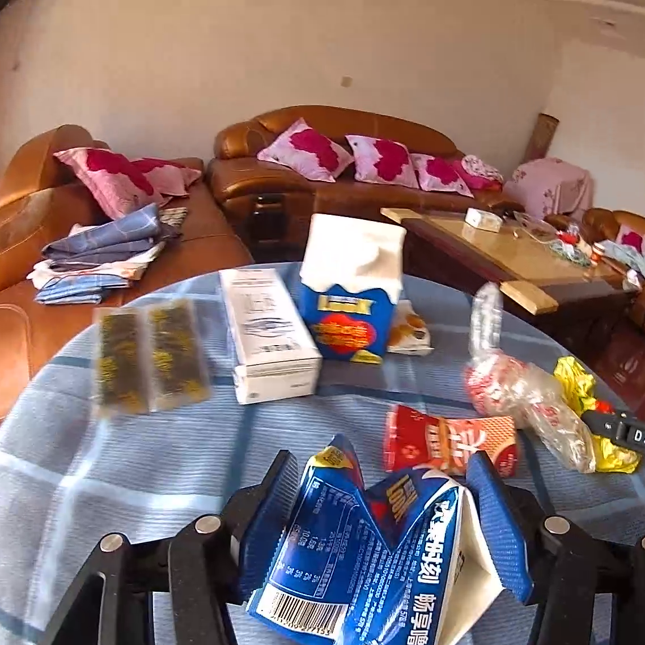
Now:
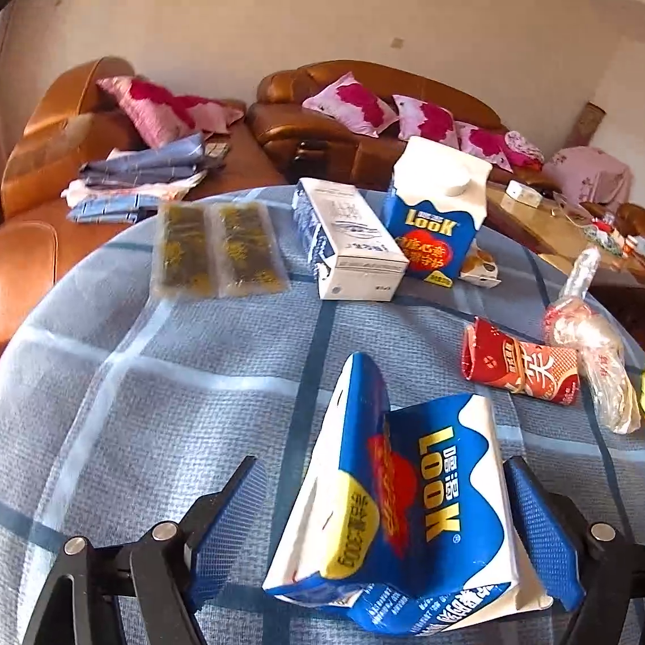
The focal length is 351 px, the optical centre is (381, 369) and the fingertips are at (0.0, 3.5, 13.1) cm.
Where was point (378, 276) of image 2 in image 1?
[292, 376]
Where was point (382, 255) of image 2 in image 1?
[291, 355]
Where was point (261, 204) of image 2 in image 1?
[189, 301]
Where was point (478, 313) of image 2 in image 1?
[408, 389]
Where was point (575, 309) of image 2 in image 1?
[503, 370]
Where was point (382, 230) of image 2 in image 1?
[296, 322]
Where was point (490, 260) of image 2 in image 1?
[421, 325]
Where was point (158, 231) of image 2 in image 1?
[95, 345]
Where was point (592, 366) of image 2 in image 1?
[539, 417]
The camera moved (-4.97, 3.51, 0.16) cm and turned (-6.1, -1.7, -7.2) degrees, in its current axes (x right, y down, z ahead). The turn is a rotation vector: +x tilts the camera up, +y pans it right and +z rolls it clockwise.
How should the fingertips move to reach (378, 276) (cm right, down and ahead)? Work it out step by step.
Match in image 1: (292, 376)
Lens distortion: small
With the camera's turn undone = (292, 376) rotated by (6.1, 1.7, 7.2) degrees = (305, 328)
Parallax in x = 305 - 378 = -73 px
Pixels from centre = 305 - 381 = -76 px
Depth = (focal length · move right - pixels from centre · move ahead) / parallax = (351 · (-4.97) - (-76) · 0.16) / (-73) = (-1744.47 - (-12.16)) / (-73) = -1732.31 / (-73) = 23.7 cm
Right of the camera = (x - centre x) · depth / focal length = (378 - 381) · 23.7 / 351 = -0.2 cm
Down from the camera = (y - centre y) · depth / focal length = (276 - 369) · 23.7 / 351 = -6.3 cm
From the fingertips = (right, down, depth) - fingertips = (-0.2, -6.3, 23.7) - (0.0, 3.5, 13.1) = (-0.2, -9.8, 10.6) cm
Is that point where the fingertips would close? no
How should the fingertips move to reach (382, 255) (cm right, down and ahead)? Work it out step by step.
Match in image 1: (291, 355)
Lens distortion: small
With the camera's turn undone = (291, 355) rotated by (6.1, 1.7, 7.2) degrees = (306, 307)
Parallax in x = 306 - 382 = -76 px
Pixels from centre = 306 - 381 = -75 px
Depth = (focal length · move right - pixels from centre · move ahead) / parallax = (351 · (-4.97) - (-75) · 0.16) / (-76) = (-1744.47 - (-12)) / (-76) = -1732.47 / (-76) = 22.8 cm
Right of the camera ≈ 0.0 cm
Down from the camera ≈ -7.7 cm
From the fingertips = (right, down, depth) - fingertips = (0.0, -7.7, 22.8) - (0.0, 3.5, 13.1) = (0.0, -11.2, 9.7) cm
Is that point where the fingertips would close? no
